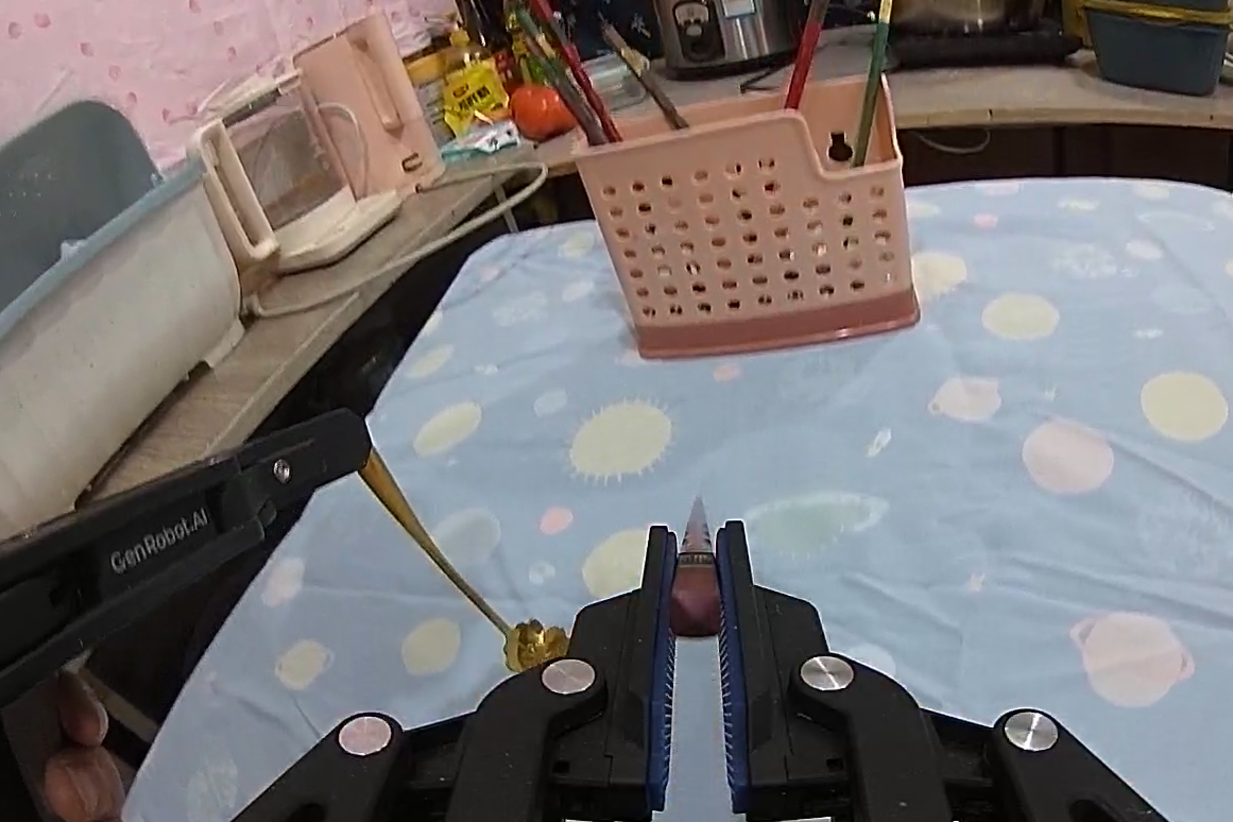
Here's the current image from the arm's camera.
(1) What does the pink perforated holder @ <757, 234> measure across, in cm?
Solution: 18.1 cm
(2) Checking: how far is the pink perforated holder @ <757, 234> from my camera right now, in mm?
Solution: 369 mm
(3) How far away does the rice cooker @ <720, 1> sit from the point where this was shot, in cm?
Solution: 88.1 cm
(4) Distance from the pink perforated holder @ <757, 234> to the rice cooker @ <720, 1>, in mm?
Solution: 714 mm
